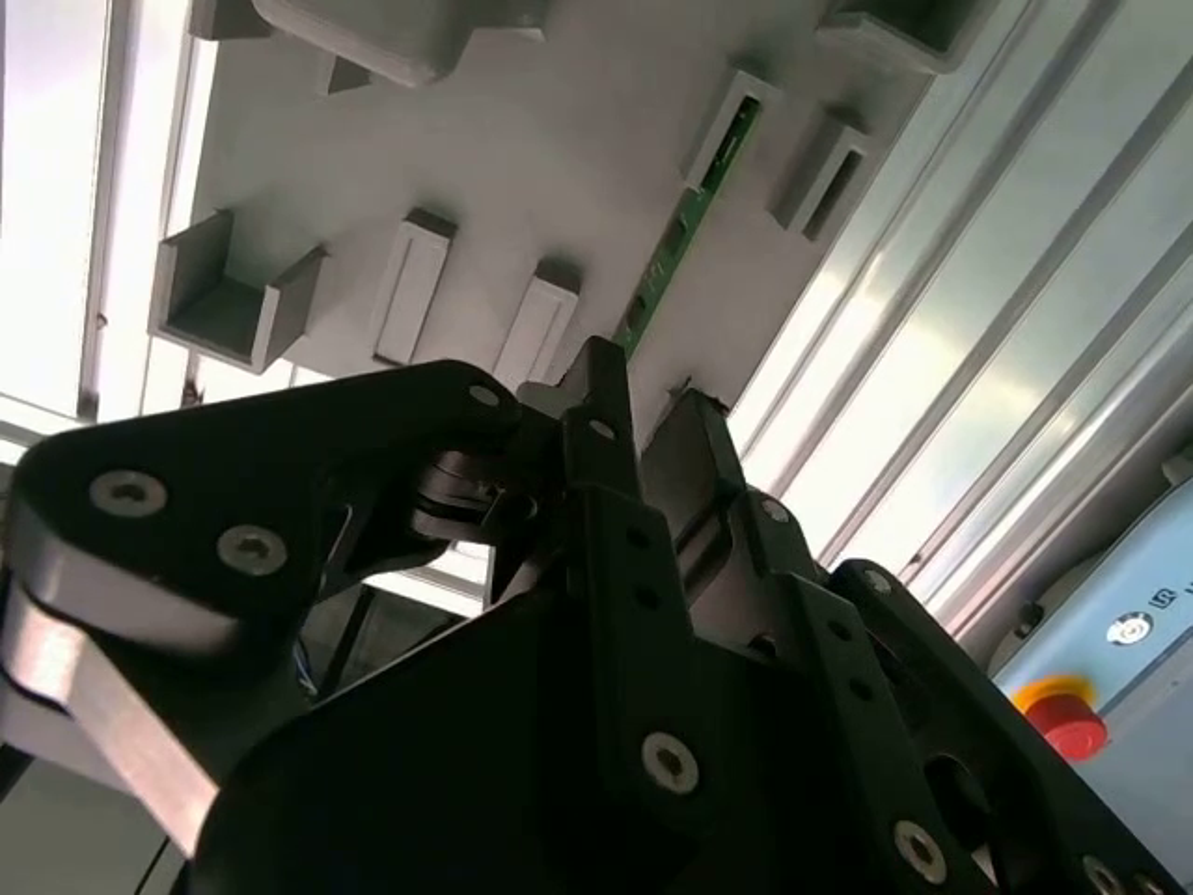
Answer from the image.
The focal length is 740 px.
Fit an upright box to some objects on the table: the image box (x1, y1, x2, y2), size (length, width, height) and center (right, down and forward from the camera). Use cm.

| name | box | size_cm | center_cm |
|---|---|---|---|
| gray slotted plastic block | [680, 67, 779, 188] | [3.5, 1.4, 2.5] | [3.5, -10.0, 22.5] |
| gray slotted plastic block | [772, 108, 869, 242] | [3.5, 1.8, 2.6] | [7.1, -8.7, 23.3] |
| gray slotted plastic block | [149, 211, 324, 373] | [4.2, 3.6, 3.7] | [-11.8, -5.3, 24.5] |

